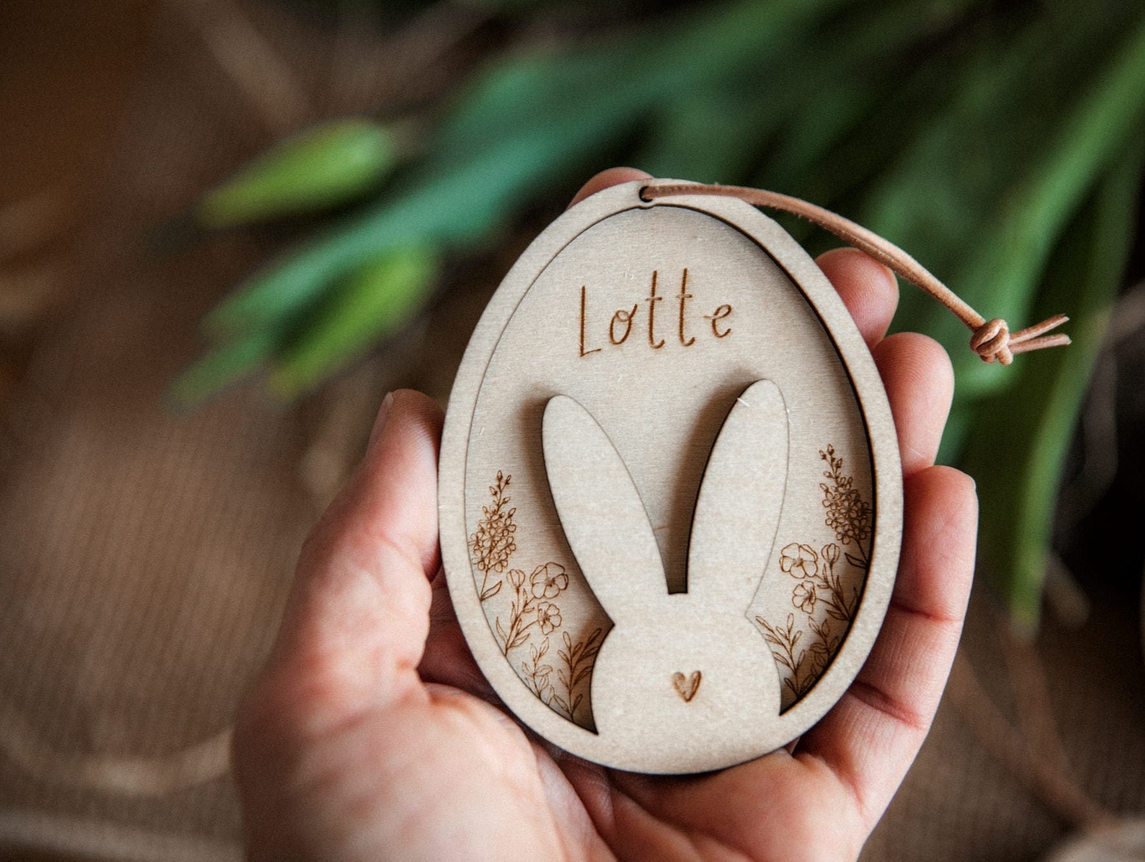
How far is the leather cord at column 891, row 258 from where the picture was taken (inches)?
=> 7.8 inches.
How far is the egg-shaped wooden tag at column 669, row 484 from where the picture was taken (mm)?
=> 204 millimeters.
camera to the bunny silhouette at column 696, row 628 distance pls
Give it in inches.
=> 7.9 inches.
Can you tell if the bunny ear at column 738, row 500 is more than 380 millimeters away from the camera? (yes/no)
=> No.
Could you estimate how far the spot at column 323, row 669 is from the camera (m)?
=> 0.183 meters.
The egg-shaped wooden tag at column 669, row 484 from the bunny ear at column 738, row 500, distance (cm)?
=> 1.2 centimeters.
